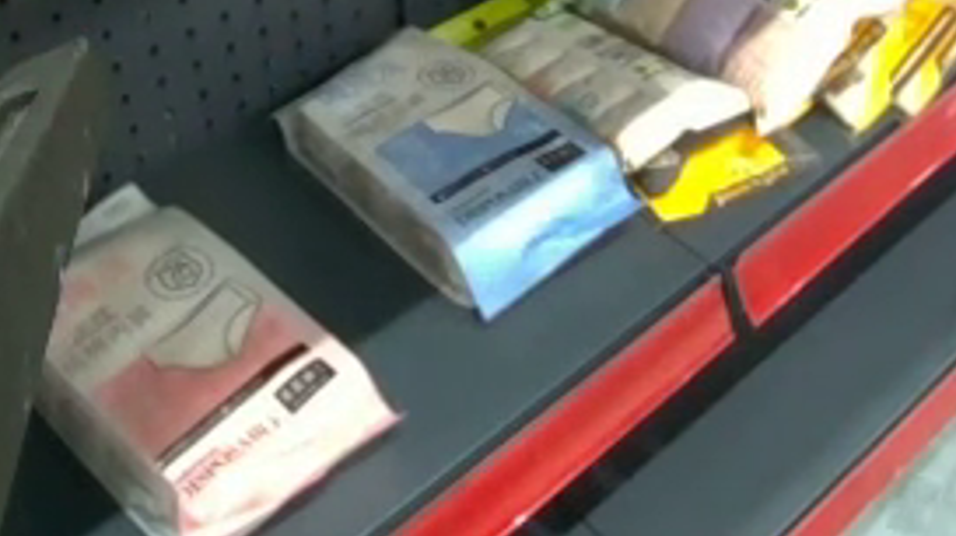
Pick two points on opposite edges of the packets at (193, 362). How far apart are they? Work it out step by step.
Physical size: about 13.1 cm
Edge pixels: (81, 464), (276, 289)
Size in the image = sqrt((276 - 81)^2 + (464 - 289)^2) = 262 px
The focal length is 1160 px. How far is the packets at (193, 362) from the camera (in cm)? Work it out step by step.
Depth = focal length * physical size / size in the image = 1160 * 13.1 / 262 = 58.0 cm
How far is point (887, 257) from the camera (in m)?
1.16
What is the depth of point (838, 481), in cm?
99.7
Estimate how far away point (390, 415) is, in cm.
58.4
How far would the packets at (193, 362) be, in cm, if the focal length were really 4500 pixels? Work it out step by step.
Depth = focal length * physical size / size in the image = 4500 * 13.1 / 262 = 225.0 cm
